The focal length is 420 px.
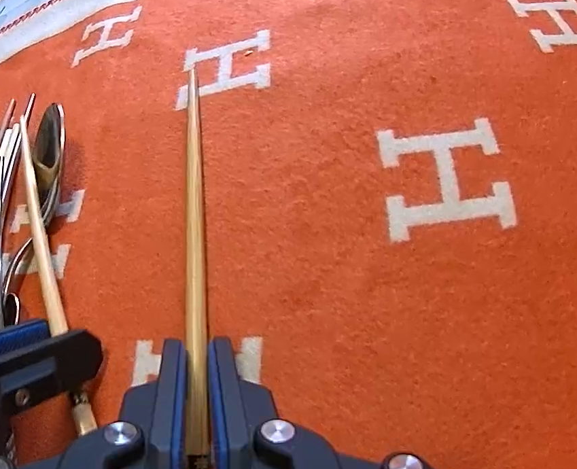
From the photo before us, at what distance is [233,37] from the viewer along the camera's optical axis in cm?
19.6

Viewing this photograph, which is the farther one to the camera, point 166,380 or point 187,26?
point 187,26

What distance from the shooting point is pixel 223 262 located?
14.2cm

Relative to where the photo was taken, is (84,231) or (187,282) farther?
(84,231)

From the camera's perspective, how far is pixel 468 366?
110 mm

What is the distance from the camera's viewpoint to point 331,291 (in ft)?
0.425

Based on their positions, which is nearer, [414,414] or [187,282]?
[414,414]

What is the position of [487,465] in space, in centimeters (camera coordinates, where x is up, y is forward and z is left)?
(-6.3, 9.6, -6.1)

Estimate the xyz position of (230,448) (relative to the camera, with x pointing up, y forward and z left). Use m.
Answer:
(-0.042, 0.074, 0.010)

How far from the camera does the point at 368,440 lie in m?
0.107

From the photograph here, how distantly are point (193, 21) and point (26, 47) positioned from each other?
0.168 metres

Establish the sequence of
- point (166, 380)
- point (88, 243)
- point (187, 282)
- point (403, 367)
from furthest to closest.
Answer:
point (88, 243) → point (187, 282) → point (403, 367) → point (166, 380)

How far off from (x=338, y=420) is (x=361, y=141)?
97 millimetres

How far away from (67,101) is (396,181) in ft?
0.615

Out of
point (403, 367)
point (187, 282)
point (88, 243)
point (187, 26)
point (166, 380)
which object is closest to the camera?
point (166, 380)

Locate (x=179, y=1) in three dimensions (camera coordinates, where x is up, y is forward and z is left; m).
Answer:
(0.149, 0.228, 0.062)

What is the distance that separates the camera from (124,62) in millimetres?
211

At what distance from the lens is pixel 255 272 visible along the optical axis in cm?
13.8

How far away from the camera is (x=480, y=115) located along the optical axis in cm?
14.5

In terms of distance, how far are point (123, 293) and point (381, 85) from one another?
13.1cm

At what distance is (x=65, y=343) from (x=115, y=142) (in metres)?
0.104

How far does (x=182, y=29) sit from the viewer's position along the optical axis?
21.1 cm

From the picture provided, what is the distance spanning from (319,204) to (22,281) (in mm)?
132
